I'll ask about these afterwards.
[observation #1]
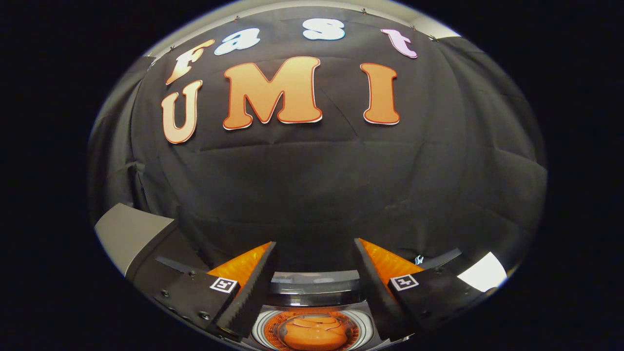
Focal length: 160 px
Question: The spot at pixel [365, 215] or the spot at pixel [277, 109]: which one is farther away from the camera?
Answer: the spot at pixel [365, 215]

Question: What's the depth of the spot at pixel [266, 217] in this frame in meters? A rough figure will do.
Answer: 0.68 m

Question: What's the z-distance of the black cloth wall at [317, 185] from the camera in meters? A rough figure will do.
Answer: 0.63 m

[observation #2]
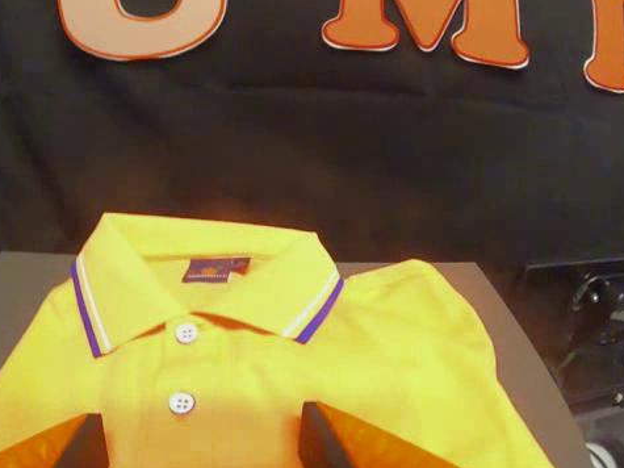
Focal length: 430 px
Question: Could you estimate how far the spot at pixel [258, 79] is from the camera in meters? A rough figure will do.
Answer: 0.66 m

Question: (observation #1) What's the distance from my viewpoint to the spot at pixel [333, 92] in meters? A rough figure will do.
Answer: 0.50 m

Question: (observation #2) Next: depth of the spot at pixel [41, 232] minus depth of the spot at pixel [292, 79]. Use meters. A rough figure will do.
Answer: 0.10 m

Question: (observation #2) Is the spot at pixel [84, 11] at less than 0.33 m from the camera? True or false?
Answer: false

